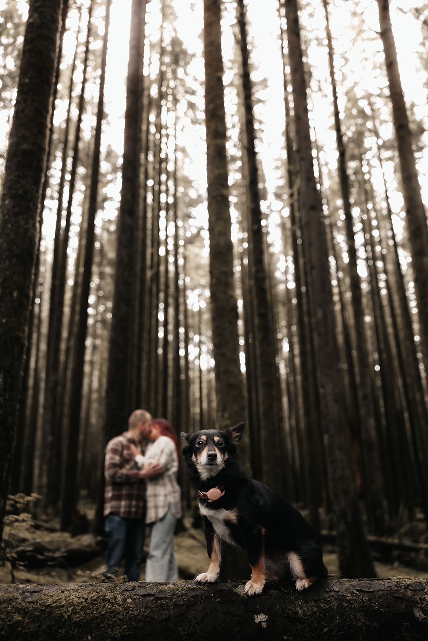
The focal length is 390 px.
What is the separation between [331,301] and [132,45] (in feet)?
21.9

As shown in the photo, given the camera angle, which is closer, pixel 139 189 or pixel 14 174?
pixel 14 174

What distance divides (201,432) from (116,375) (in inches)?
202

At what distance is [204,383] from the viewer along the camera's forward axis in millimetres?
35781

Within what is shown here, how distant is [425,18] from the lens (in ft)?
27.5

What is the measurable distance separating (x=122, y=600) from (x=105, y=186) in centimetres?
1485

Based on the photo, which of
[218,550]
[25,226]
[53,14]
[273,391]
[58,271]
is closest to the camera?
[218,550]

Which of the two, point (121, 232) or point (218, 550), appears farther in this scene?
point (121, 232)

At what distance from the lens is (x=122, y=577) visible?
3.71 m

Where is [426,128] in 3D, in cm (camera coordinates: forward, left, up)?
(1121, -605, 547)

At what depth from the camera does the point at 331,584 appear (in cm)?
186

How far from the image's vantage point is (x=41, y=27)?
3631mm

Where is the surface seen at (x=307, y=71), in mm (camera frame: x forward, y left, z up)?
(11117, -2637, 7022)

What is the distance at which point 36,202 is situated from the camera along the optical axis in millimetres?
3254

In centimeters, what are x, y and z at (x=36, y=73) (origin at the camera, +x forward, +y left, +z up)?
(350, 158, 219)

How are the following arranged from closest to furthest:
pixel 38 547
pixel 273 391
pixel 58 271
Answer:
pixel 38 547, pixel 273 391, pixel 58 271

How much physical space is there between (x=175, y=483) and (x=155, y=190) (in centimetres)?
1085

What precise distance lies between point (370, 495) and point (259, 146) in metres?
11.6

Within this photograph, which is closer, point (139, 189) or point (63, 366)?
point (139, 189)

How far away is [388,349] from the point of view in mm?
14883

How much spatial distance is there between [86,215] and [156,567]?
491 inches

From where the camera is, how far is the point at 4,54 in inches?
344

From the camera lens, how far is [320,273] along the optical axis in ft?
20.4
